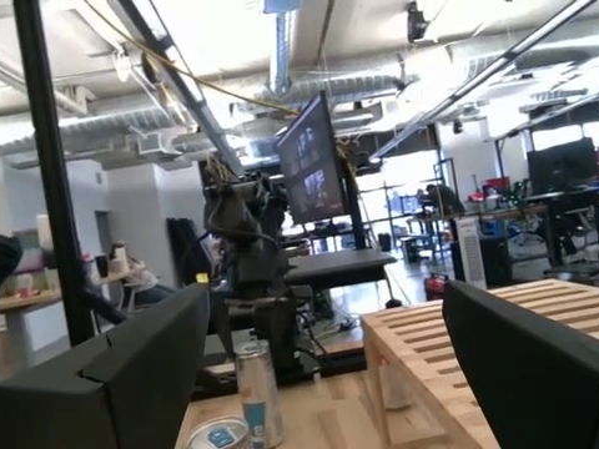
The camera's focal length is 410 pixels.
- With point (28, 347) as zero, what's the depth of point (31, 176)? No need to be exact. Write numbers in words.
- Two hundred fifty-nine centimetres.
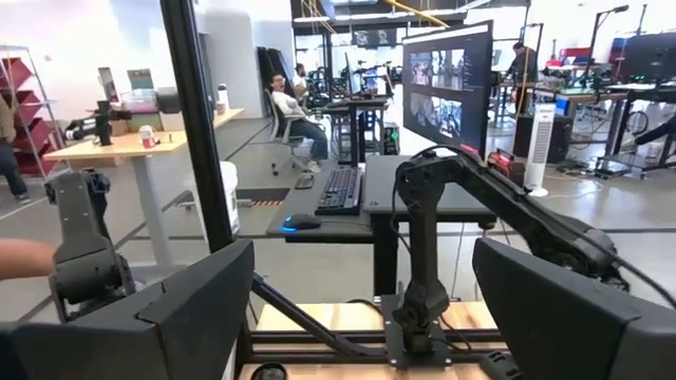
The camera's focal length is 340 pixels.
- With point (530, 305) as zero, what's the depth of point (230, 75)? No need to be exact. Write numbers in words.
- Five hundred two centimetres.
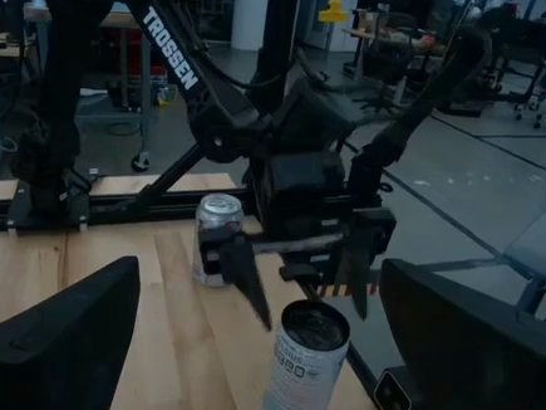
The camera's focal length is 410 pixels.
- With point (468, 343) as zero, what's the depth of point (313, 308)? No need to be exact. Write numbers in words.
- Twenty-six centimetres.
